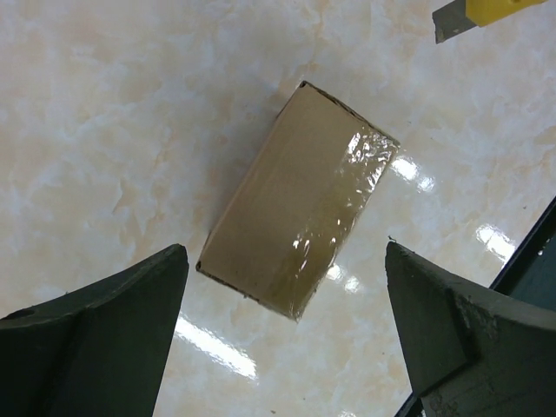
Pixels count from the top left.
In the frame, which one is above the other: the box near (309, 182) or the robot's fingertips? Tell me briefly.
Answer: The box near (309, 182) appears above the robot's fingertips in the frame.
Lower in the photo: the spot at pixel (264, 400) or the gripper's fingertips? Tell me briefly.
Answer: In the photo, the spot at pixel (264, 400) appears lower than the gripper's fingertips.
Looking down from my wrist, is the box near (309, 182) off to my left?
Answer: no
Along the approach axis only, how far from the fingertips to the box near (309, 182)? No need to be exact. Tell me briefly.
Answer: Something like 40 millimeters.
